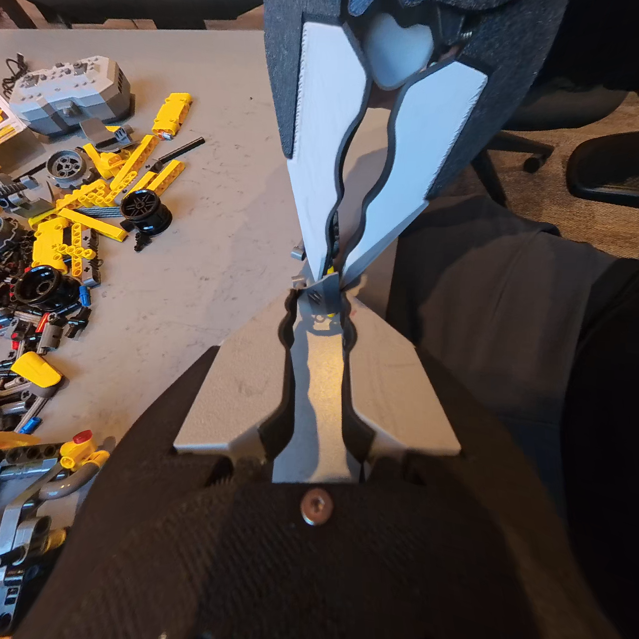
<question>Find out if the spot at pixel (287,35) is farther than 50 mm from the camera
Answer yes or no.</question>
<answer>yes</answer>
<question>Which one is closer up, the spot at pixel (251,372) or the spot at pixel (104,164)?</question>
<answer>spot at pixel (251,372)</answer>
<question>Does the spot at pixel (283,334) lie farther from the camera than the spot at pixel (230,131)? Answer yes or no.</question>
<answer>no</answer>
<question>Depth of the spot at pixel (503,119) from the viewer (millimeters)?</question>
<answer>94</answer>
<question>What depth does the camera see the spot at pixel (352,71) at (millimeters)?</question>
<answer>94</answer>
